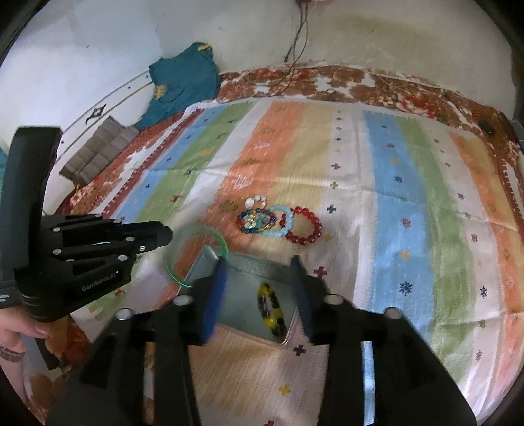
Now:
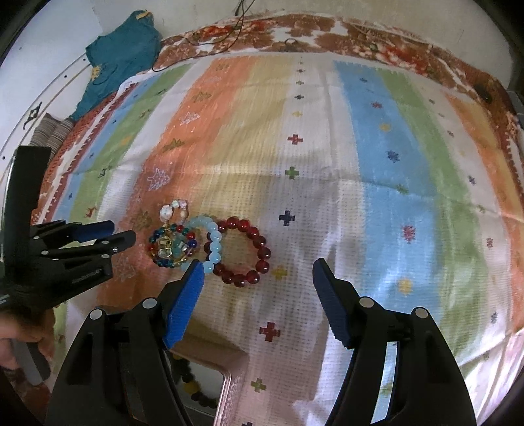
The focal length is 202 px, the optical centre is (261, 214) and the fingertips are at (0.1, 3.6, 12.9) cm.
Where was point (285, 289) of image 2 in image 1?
[330, 247]
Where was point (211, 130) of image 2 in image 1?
[279, 155]
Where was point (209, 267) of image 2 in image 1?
[282, 233]
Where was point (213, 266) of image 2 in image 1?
[286, 232]
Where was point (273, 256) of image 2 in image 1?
[323, 229]
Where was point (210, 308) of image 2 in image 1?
[282, 258]
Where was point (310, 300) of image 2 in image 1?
[345, 253]
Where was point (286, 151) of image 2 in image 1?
[330, 173]
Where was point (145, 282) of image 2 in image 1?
[231, 244]
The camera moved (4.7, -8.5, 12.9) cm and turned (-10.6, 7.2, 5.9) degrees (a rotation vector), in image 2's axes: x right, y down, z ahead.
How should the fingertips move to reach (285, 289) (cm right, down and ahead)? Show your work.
Same point in image 1: (330, 247)
Lens distortion: small
Without the rotation = (330, 247) rotated by (10.6, -7.2, -5.9) degrees = (303, 203)
Shift in y = 203 - 289 = -86 px
Pixels from centre = 203 - 214 = -11 px
Depth = (focal length * move down - pixels from centre * move ahead) / shift = (202 * (-8.5) - (-11) * 12.9) / (-86) = (-1717 - (-141.9)) / (-86) = -1575.1 / (-86) = 18.3 cm
Right of the camera ≈ 2.3 cm
Down from the camera ≈ 7.2 cm
Offset = (right, down, depth) - fingertips = (2.3, 7.2, 18.3) - (0.1, 3.6, 12.9) = (2.2, 3.6, 5.4) cm
Is that point where the fingertips would close? no
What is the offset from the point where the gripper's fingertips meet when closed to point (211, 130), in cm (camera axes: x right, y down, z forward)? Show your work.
Same point in image 1: (279, 155)
Lens distortion: too large to triangulate
Depth ≈ 29.0 cm
Right of the camera ≈ -7.9 cm
Down from the camera ≈ -13.2 cm
Offset = (right, down, depth) - fingertips = (-7.9, -13.2, 29.0) - (0.1, 3.6, 12.9) = (-8.0, -16.8, 16.1) cm
Is that point where the fingertips would close? no
